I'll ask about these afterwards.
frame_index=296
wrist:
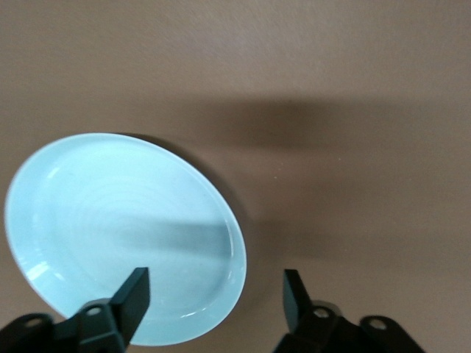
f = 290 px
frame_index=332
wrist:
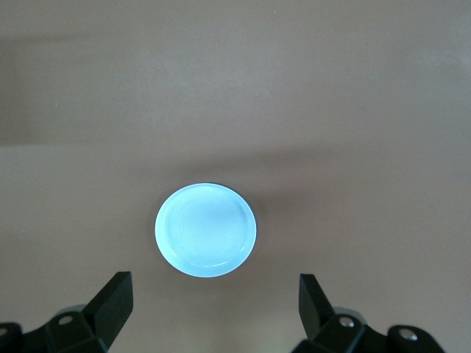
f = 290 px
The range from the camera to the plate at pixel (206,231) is 537 mm.
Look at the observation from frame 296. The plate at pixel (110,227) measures 189 mm across.
